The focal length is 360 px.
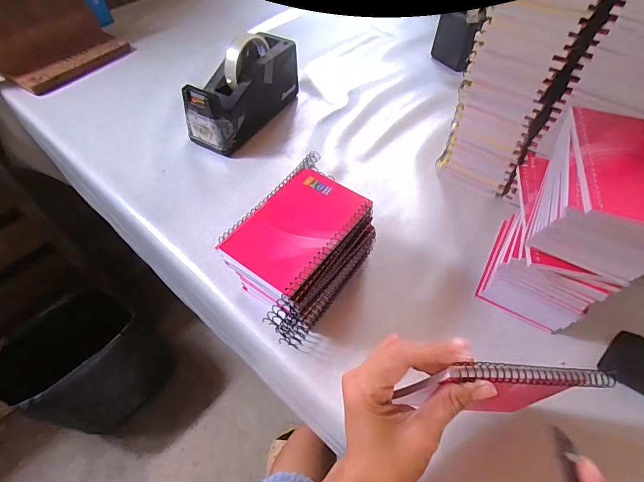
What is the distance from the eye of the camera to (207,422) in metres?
1.03

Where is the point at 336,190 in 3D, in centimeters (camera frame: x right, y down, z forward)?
(1.4, -5.0, 36.2)

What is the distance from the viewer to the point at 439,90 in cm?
63.7

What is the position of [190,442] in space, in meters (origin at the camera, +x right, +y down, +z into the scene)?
(-0.361, 0.554, 0.995)

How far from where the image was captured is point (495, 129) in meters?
0.44

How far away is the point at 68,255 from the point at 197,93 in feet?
2.23

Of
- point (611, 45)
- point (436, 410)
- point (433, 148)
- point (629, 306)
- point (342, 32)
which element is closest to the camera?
point (436, 410)

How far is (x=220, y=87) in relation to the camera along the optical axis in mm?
525

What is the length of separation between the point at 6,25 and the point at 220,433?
40.18 inches

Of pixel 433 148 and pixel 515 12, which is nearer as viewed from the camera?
pixel 515 12

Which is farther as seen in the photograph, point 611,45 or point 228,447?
point 228,447

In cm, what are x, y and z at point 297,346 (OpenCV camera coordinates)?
(-2.4, 10.5, 36.2)

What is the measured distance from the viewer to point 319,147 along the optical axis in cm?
55.7

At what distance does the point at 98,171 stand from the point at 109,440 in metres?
0.85

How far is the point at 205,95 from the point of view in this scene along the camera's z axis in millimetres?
478

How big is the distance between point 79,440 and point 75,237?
21.90 inches

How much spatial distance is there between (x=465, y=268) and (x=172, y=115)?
492 mm

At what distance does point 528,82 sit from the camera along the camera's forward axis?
1.259 feet

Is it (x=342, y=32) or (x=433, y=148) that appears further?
(x=342, y=32)

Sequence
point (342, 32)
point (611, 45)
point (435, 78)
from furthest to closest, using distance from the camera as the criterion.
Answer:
1. point (342, 32)
2. point (435, 78)
3. point (611, 45)

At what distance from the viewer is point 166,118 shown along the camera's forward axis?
1.878 feet

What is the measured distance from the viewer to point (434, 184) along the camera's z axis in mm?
508

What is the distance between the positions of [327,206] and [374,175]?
0.629 ft
